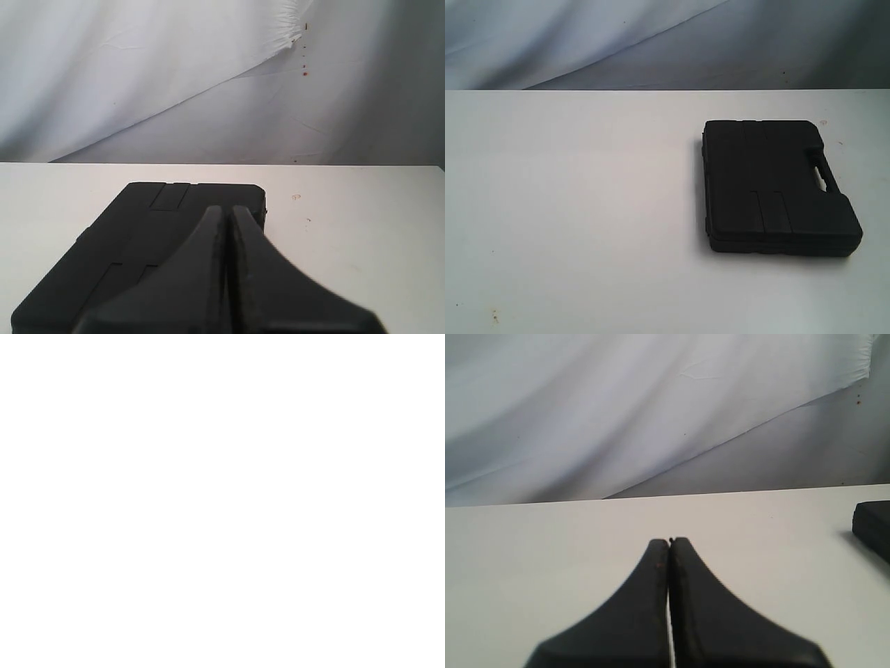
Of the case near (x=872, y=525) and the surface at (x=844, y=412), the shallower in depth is the case near (x=872, y=525).
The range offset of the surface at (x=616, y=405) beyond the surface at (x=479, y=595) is 0.404 meters.
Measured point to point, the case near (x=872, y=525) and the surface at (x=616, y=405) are 0.594 meters apart.
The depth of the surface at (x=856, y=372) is 0.850 meters.
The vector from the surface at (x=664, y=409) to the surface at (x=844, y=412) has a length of 0.477 meters.
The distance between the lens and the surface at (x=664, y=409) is 0.858 meters.
